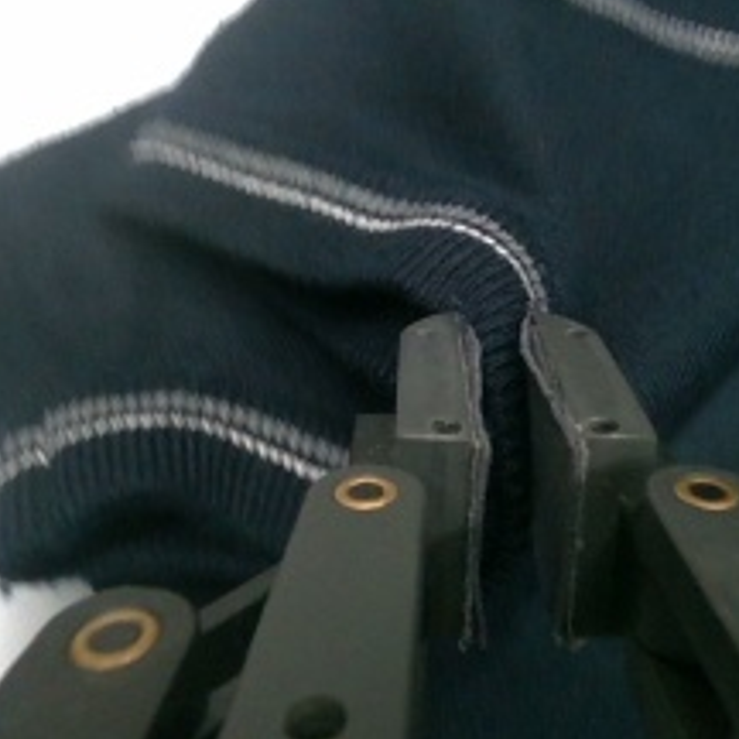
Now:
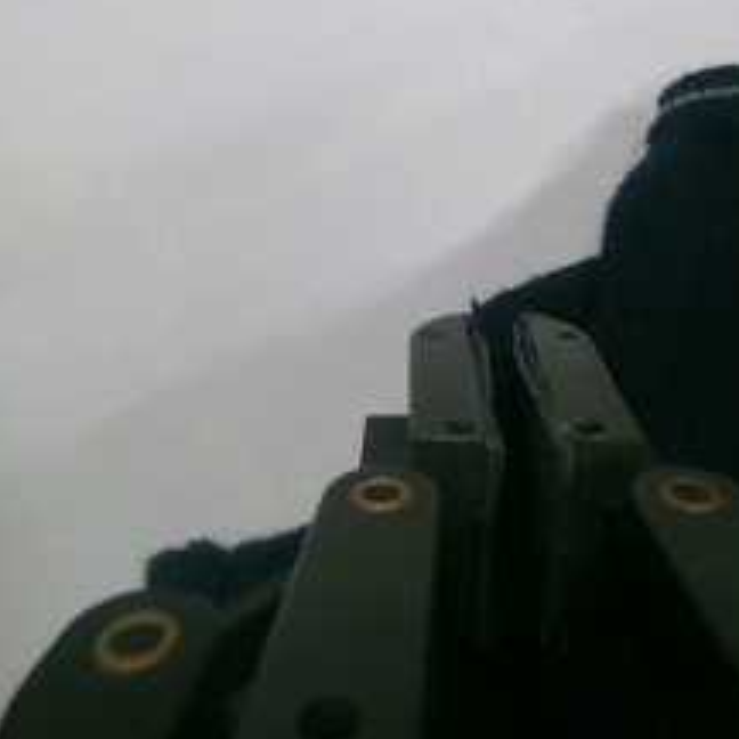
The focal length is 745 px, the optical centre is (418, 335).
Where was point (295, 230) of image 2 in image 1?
out of view
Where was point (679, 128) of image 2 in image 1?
out of view
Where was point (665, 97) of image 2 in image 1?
out of view
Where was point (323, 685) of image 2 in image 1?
on the gripper
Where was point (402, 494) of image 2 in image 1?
on the gripper
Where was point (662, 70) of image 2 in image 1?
out of view
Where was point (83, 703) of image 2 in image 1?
on the gripper
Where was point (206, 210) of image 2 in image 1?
out of view
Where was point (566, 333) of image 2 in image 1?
on the gripper
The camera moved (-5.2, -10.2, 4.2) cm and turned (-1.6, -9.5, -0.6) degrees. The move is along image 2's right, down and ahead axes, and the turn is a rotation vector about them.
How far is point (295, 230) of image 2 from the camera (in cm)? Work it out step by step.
In image 1: out of view, so can't triangulate
Estimated depth ≈ 17.4 cm
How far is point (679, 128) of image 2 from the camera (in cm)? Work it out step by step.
In image 1: out of view, so can't triangulate
Estimated depth ≈ 17.6 cm
